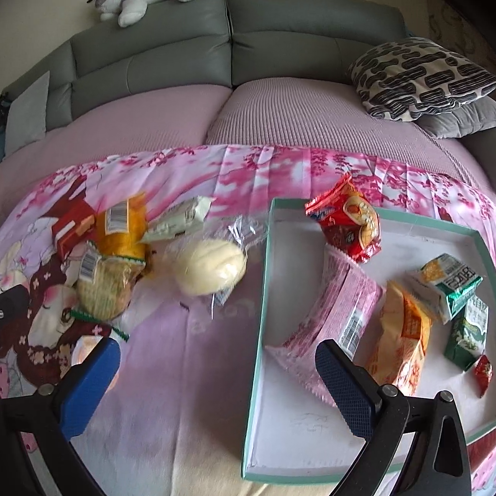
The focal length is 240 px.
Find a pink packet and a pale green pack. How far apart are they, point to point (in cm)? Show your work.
Pink packet: pixel (337, 307), depth ≈ 13.7 cm
Pale green pack: pixel (177, 222), depth ≈ 19.1 cm
Offset across the image ≈ 12.8 cm
Depth offset = 19.1 − 13.7 = 5.4 cm
Distance = √(offset across the image² + depth offset²) = √(12.8² + 5.4²) = 13.9 cm
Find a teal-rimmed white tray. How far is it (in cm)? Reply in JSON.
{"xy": [263, 307], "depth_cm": 16.2}
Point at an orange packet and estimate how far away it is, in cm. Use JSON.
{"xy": [403, 334], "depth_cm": 11.8}
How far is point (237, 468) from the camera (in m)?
0.123
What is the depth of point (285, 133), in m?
0.346
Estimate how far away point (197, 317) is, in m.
0.194
